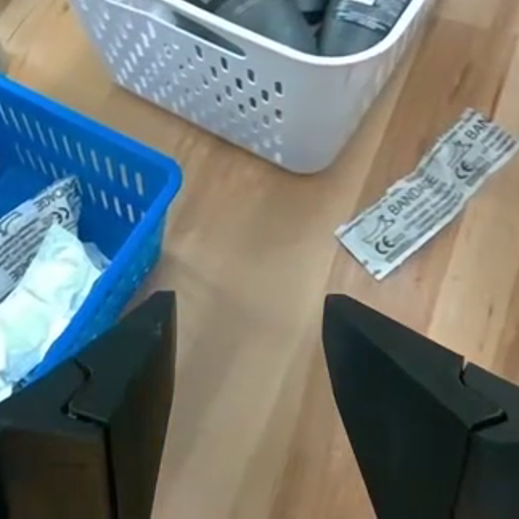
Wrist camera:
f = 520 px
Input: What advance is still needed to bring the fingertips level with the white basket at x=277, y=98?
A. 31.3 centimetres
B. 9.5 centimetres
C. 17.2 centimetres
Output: B
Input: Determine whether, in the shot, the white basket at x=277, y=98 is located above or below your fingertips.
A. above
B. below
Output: A
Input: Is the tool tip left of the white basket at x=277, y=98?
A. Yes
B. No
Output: A
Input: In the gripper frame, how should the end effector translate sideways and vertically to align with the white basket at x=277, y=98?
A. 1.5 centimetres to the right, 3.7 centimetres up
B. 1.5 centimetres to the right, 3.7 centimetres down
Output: A
